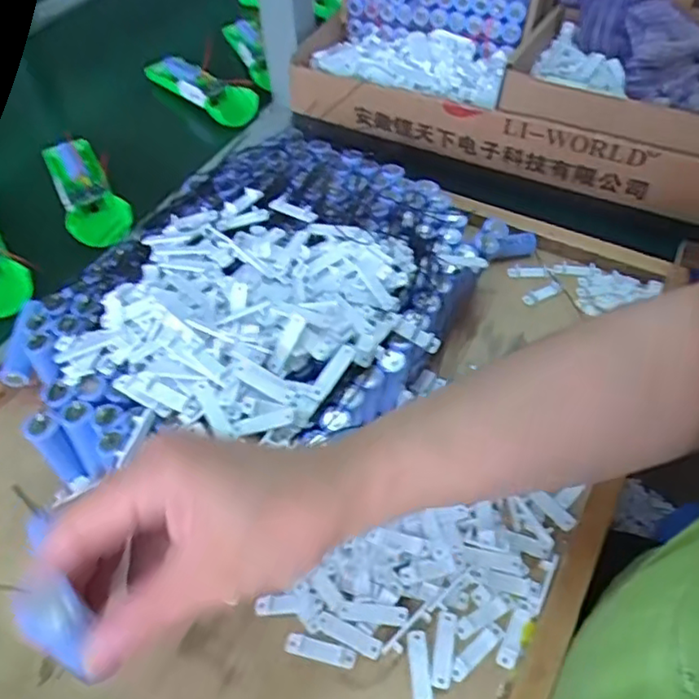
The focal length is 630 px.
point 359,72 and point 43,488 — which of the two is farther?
point 359,72

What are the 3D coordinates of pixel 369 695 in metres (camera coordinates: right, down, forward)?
(0.010, 0.178, 0.324)

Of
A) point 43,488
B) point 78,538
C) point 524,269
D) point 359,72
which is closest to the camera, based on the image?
point 78,538

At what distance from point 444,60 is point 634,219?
0.242 m

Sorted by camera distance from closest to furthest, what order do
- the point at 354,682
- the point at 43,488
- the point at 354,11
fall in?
the point at 354,682, the point at 43,488, the point at 354,11

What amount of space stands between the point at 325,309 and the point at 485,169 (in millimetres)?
302

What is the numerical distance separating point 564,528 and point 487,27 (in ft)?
1.679

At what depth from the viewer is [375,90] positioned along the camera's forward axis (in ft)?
1.942

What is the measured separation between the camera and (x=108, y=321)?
0.396 meters

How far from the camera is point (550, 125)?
1.736 ft

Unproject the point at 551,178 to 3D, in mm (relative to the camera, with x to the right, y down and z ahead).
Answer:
(181, -153, 563)

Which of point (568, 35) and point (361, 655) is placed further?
point (568, 35)

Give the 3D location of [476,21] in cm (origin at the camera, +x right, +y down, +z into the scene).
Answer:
(13.2, -33.8, 64.8)

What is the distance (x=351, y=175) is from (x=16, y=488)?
13.14 inches

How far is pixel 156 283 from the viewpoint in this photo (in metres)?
0.410

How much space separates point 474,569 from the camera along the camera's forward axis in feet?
1.177

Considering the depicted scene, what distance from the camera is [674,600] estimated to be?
226 mm

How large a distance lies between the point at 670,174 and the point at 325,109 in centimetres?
32.9

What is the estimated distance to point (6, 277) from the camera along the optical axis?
0.531 meters

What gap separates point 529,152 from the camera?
554 millimetres

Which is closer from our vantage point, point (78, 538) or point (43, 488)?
point (78, 538)

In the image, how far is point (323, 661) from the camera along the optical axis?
0.334m

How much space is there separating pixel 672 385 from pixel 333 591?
20.7cm
